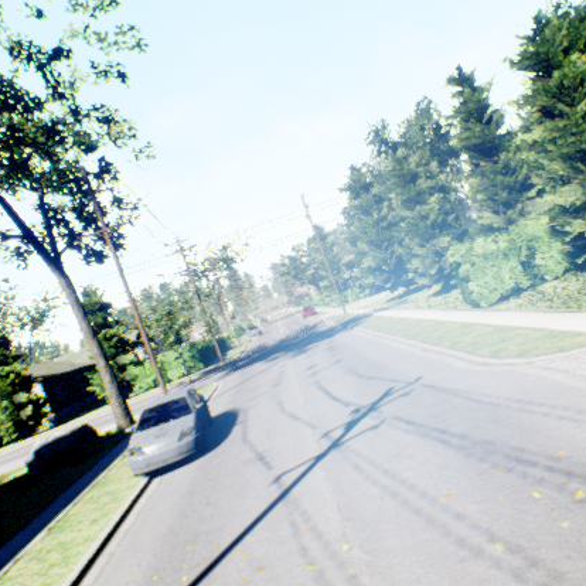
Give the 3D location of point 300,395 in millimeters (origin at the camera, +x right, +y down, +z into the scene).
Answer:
(373, 3443, 15623)

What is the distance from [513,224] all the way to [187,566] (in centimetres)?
2270

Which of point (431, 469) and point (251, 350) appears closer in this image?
point (431, 469)

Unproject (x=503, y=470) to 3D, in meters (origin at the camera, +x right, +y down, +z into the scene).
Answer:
(2.80, 2.35, 5.78)

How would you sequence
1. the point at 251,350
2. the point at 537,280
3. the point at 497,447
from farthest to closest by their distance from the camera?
the point at 251,350, the point at 537,280, the point at 497,447

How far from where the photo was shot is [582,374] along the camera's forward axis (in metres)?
7.58

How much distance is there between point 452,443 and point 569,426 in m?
1.82

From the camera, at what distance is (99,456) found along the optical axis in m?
19.7

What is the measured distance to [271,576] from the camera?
5.88 metres

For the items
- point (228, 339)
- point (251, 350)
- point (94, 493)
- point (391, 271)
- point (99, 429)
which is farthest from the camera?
point (228, 339)

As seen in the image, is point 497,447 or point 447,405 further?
point 447,405

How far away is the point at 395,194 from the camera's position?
93.0 ft

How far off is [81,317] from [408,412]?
66.6 ft

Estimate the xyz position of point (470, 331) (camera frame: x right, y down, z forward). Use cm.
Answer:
(584, 127, 1418)

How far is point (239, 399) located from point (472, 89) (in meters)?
20.8

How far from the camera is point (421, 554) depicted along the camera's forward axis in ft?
16.3

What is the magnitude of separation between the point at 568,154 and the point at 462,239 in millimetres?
31790

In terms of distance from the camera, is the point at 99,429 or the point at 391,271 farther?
the point at 391,271

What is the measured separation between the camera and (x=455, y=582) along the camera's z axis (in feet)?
14.2

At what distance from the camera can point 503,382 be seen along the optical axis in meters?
8.82

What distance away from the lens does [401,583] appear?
466cm

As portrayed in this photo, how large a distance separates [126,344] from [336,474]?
39.7 m

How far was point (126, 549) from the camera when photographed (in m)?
8.83
